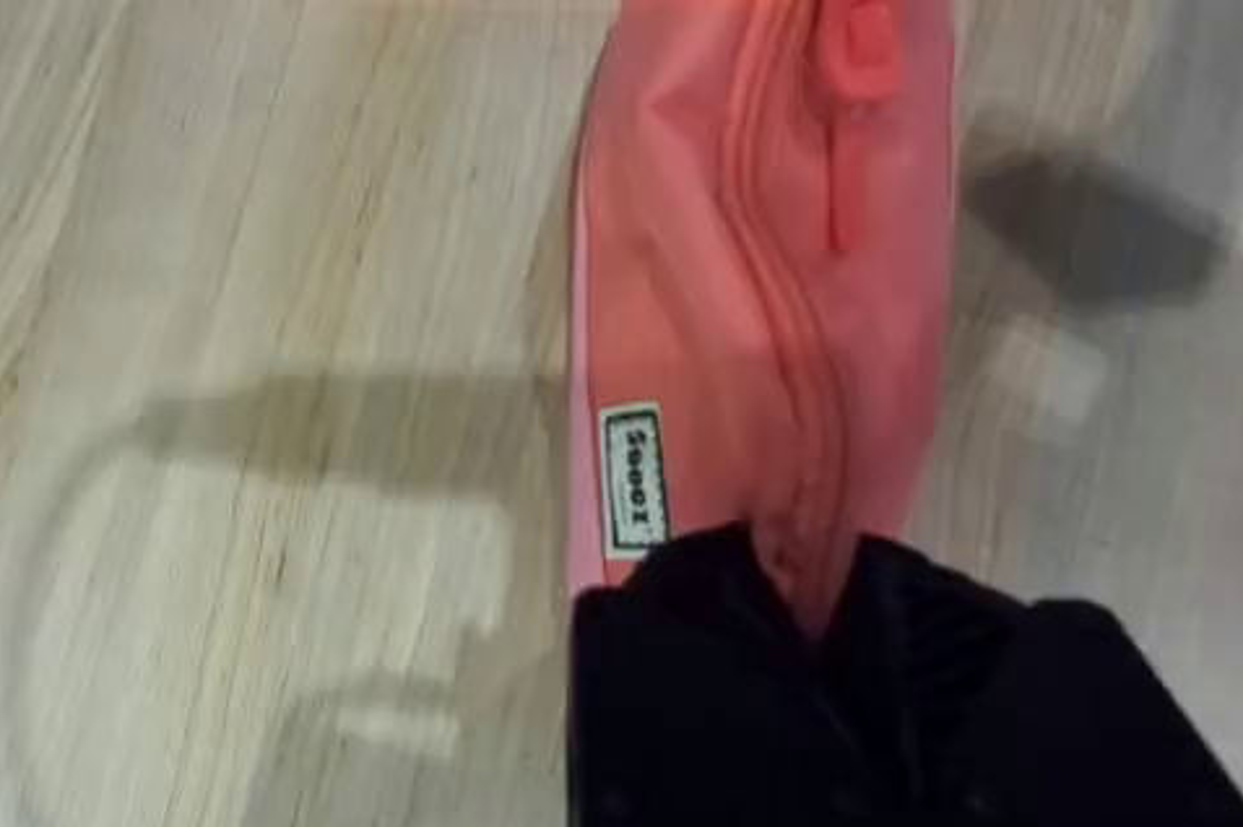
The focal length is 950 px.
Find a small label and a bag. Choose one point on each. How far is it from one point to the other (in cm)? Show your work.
Small label: at (630, 425), depth ≈ 20.3 cm
Bag: at (763, 165), depth ≈ 18.4 cm
Difference in the image plane ≈ 5.5 cm
Depth difference = 20.3 − 18.4 = 1.9 cm
Distance = √(difference in the image plane² + depth difference²) = √(5.5² + 1.9²) = 5.8 cm
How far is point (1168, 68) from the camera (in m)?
0.276
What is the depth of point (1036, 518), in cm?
26.9
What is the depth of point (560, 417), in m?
0.262
